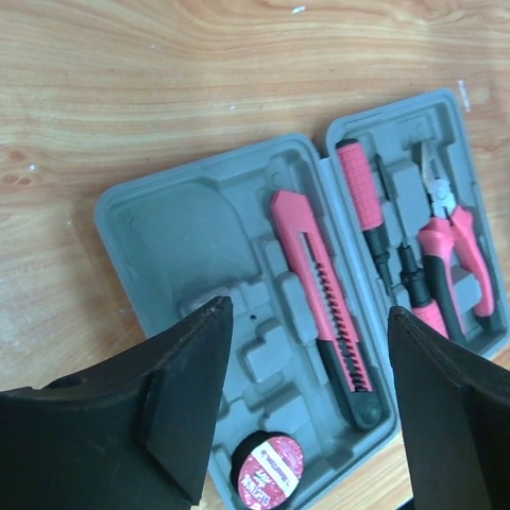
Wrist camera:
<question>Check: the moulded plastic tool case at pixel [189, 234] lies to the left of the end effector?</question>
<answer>Yes.</answer>
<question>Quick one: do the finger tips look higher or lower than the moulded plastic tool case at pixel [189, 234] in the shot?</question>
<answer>The finger tips are lower in the shot.</answer>
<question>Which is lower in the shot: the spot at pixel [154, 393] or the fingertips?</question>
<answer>The spot at pixel [154, 393] is lower in the shot.</answer>
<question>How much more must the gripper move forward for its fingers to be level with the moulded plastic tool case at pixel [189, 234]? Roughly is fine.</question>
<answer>The moulded plastic tool case at pixel [189, 234]: 7cm.</answer>
